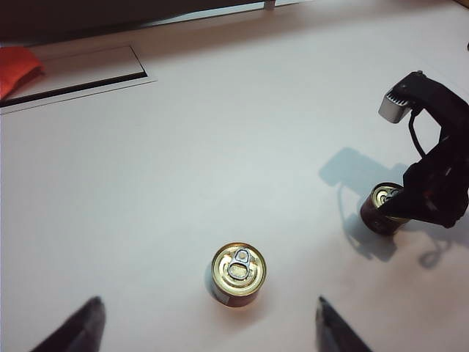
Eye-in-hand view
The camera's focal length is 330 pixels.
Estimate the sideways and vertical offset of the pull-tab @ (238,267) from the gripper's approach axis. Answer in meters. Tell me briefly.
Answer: Go 0.005 meters to the right and 0.157 meters down.
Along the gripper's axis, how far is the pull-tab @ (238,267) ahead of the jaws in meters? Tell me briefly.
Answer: That'd be 0.179 meters.
